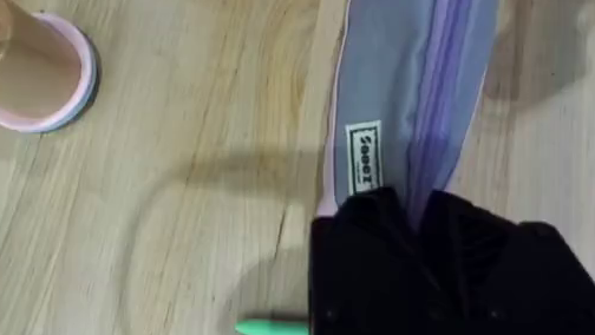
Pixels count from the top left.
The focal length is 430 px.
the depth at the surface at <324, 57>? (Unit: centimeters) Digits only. 28.7
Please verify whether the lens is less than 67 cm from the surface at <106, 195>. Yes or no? Yes.
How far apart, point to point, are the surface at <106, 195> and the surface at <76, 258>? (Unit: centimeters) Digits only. 4.5
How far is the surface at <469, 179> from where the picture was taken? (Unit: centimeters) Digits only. 27.0
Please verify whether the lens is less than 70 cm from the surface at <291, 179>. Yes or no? Yes.
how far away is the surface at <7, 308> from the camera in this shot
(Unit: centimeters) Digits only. 27.6
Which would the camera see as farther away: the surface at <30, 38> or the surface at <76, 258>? surface at <76, 258>
